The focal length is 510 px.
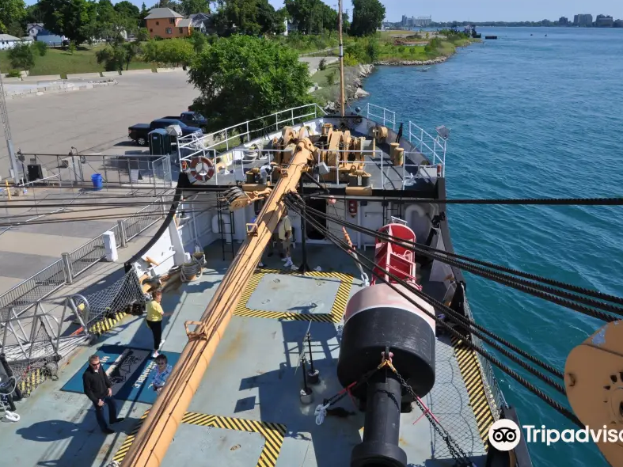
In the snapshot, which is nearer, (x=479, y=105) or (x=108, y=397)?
(x=108, y=397)

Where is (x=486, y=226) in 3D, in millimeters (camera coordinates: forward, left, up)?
(28194, -9710, 377)

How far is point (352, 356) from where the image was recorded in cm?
865

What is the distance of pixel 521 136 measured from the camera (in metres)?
46.4

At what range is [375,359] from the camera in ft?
28.0

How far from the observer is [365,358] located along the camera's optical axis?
338 inches

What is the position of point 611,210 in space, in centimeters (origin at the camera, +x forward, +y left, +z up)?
(2973, -1755, 137)

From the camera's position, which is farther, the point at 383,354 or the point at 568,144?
the point at 568,144

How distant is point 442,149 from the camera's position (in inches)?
642

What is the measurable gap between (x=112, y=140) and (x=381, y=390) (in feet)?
131

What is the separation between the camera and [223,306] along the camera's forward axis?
7143mm

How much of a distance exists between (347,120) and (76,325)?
15862 mm

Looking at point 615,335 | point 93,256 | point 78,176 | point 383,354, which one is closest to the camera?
point 615,335

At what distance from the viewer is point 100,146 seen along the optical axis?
132ft

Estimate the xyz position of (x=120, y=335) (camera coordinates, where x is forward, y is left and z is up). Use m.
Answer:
(11.85, 4.46, -2.38)

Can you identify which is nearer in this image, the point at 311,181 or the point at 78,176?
the point at 311,181

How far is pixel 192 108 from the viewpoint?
39.6 m

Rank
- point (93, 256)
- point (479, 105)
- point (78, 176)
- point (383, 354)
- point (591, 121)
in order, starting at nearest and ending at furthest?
point (383, 354) → point (93, 256) → point (78, 176) → point (591, 121) → point (479, 105)

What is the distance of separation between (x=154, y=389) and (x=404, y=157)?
9726mm

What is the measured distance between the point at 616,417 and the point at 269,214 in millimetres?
6882

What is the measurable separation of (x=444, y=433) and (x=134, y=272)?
819 centimetres

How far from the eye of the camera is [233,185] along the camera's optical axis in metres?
14.8

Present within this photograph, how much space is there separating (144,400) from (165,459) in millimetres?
1691
